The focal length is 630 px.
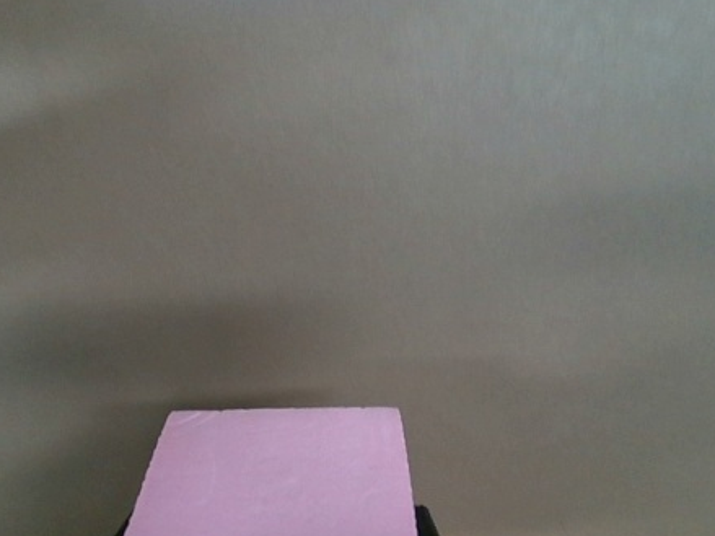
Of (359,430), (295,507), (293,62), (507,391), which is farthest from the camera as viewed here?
(507,391)

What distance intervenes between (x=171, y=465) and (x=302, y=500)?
1.32 inches

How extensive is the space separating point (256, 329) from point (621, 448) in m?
0.15

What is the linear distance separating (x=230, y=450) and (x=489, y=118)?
0.15 meters

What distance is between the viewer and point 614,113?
0.781 feet

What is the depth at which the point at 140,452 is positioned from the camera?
251mm

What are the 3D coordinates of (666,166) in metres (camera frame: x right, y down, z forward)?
(0.115, -0.037, 0.241)

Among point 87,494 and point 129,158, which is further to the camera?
point 87,494

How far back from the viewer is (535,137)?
0.24m

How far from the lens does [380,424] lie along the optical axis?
160mm

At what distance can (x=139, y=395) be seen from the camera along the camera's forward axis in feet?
0.81

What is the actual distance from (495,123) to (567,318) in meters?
0.08

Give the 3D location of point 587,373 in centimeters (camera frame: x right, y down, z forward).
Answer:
(9.0, 4.2, 25.1)

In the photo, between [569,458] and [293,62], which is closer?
[293,62]

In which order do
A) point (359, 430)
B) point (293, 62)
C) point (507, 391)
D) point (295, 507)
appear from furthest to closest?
point (507, 391) → point (293, 62) → point (359, 430) → point (295, 507)

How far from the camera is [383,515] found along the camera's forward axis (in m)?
0.13

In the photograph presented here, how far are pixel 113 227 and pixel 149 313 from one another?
3.6cm

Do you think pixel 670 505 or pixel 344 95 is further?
pixel 670 505

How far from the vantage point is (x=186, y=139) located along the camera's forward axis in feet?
0.77

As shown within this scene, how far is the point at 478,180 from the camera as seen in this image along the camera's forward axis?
24.0 centimetres

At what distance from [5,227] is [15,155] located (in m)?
0.03

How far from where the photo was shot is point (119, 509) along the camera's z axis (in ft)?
0.84

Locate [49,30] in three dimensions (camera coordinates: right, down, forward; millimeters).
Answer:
(-112, -86, 226)
